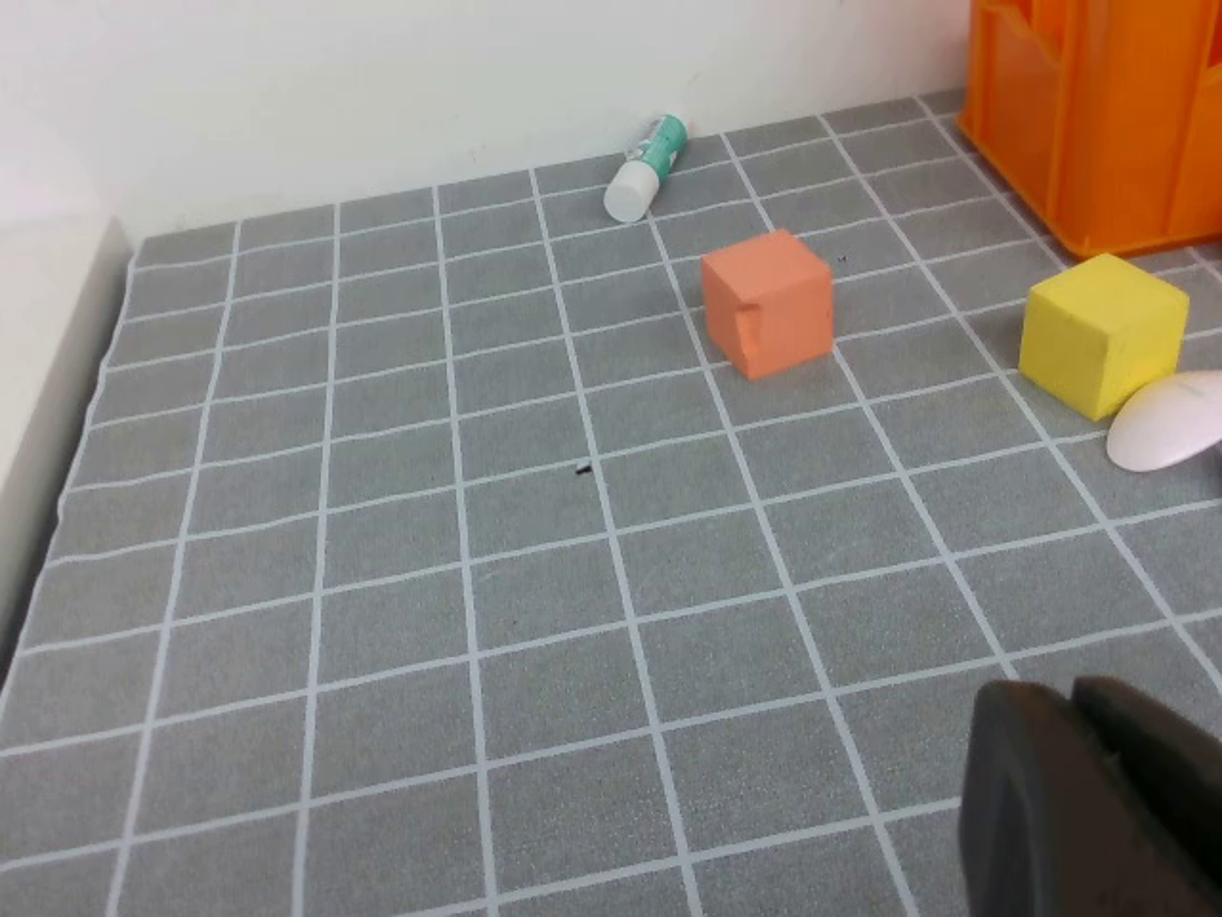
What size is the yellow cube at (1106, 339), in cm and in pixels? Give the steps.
True size ≈ 5.1 cm
Endpoints: (1029, 301), (1171, 371)
Size in pixels = √((1171 − 1029)² + (371 − 301)²) = 158 px
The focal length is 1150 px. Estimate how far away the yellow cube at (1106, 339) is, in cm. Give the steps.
Depth = focal length × true size ÷ size in pixels = 1150 × 5.1 ÷ 158 = 37.1 cm
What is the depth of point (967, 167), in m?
0.524
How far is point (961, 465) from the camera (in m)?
0.376
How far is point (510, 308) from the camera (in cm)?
48.7
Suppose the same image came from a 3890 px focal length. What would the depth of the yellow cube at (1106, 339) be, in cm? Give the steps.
Depth = focal length × true size ÷ size in pixels = 3890 × 5.1 ÷ 158 = 125.6 cm
